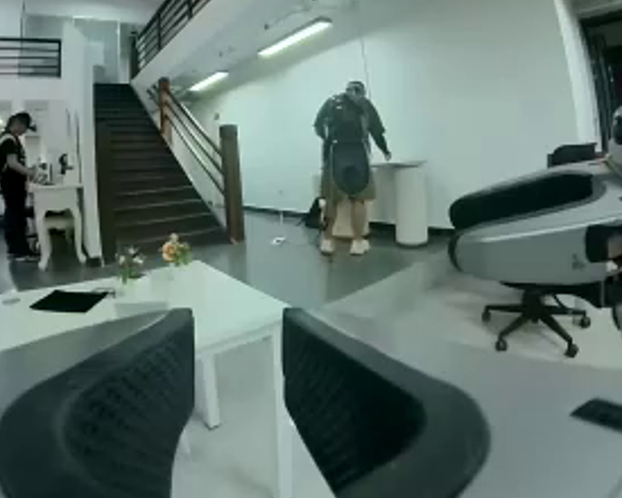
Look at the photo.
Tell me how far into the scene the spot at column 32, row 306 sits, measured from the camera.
0.84 m

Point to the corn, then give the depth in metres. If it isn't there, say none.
none

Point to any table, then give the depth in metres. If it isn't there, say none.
column 225, row 318, 0.90 m

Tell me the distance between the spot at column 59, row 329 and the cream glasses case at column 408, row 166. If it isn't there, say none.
none

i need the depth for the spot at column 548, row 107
2.32 m

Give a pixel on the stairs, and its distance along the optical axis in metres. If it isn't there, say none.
column 148, row 166, 3.96 m

